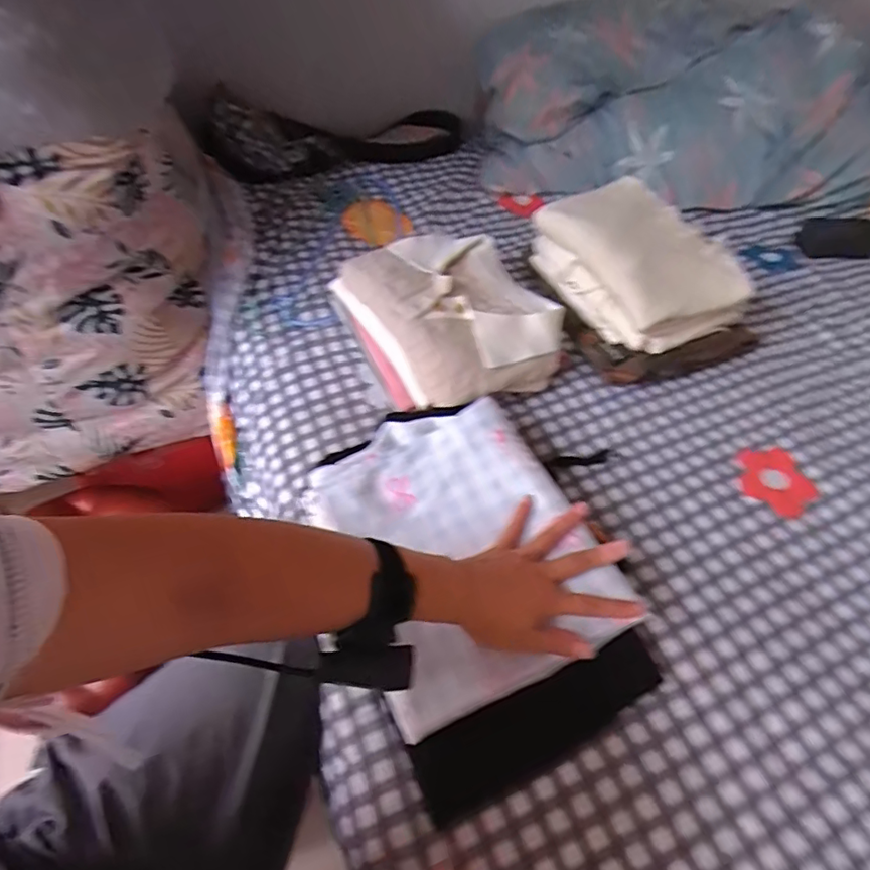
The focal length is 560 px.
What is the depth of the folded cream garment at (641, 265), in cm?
76.0
